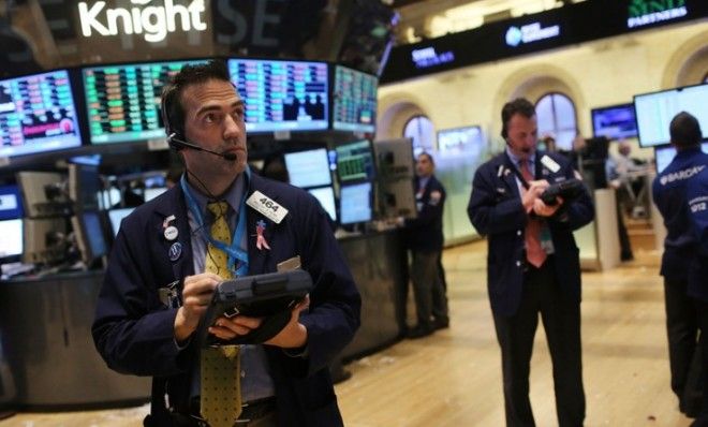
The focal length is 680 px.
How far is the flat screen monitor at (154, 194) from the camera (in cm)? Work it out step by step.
Edge pixels: (144, 199), (166, 187)
Actual span ≈ 26.2 cm
Apparent span = √((166 - 144)² + (199 - 187)²) = 25 px
Distance from the camera = focal length · actual span / apparent span = 680 · 26.2 / 25 = 712.6 cm
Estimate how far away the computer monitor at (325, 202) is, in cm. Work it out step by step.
Edge pixels: (310, 188), (336, 220)
Actual span ≈ 38.7 cm
Apparent span = √((336 - 310)² + (220 - 188)²) = 41 px
Distance from the camera = focal length · actual span / apparent span = 680 · 38.7 / 41 = 641.9 cm
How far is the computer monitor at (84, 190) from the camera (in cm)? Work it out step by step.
Edge pixels: (84, 164), (85, 211)
Actual span ≈ 35.5 cm
Apparent span = √((85 - 84)² + (211 - 164)²) = 47 px
Distance from the camera = focal length · actual span / apparent span = 680 · 35.5 / 47 = 513.6 cm
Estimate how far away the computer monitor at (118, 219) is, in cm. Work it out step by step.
Edge pixels: (135, 207), (114, 235)
Actual span ≈ 28.6 cm
Apparent span = √((135 - 114)² + (235 - 207)²) = 35 px
Distance from the camera = focal length · actual span / apparent span = 680 · 28.6 / 35 = 555.7 cm
